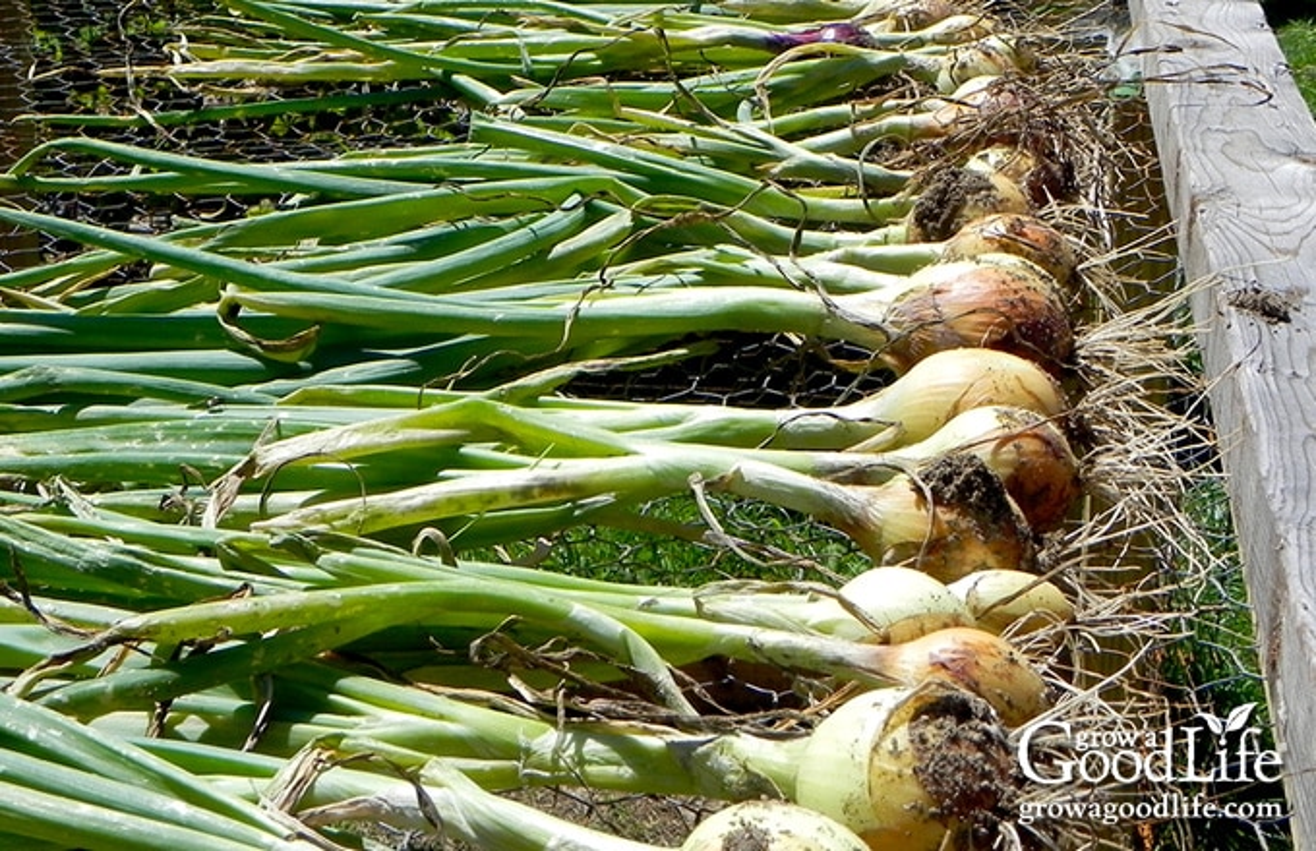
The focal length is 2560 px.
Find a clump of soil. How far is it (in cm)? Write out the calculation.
Position in the image: (964, 762)
Opposite edges: (937, 699), (993, 832)
Size in the image = sqrt((993 - 937)^2 + (832 - 699)^2) = 144 px
True size: about 5.5 cm
Depth = focal length * true size / size in the image = 2560 * 5.5 / 144 = 97.8 cm
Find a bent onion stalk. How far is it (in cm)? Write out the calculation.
Position in the image: (538, 610)
Opposite edges: (28, 672), (1034, 672)
Size in the image = 1034 - 28 = 1006 px
True size: about 40.6 cm
Depth = focal length * true size / size in the image = 2560 * 40.6 / 1006 = 103.3 cm
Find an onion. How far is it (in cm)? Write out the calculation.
Position in the image: (866, 414)
Opposite edges: (564, 414), (1055, 383)
Size in the image = sqrt((1055 - 564)^2 + (414 - 383)^2) = 492 px
True size: about 23.5 cm
Depth = focal length * true size / size in the image = 2560 * 23.5 / 492 = 122.3 cm
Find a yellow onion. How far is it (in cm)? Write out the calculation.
Position in the image: (842, 610)
Opposite edges: (645, 610), (966, 610)
Size in the image = 966 - 645 = 321 px
True size: about 13.5 cm
Depth = focal length * true size / size in the image = 2560 * 13.5 / 321 = 107.7 cm
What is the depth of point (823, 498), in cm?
115.5
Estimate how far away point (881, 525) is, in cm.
114.7
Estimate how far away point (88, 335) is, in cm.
126.5
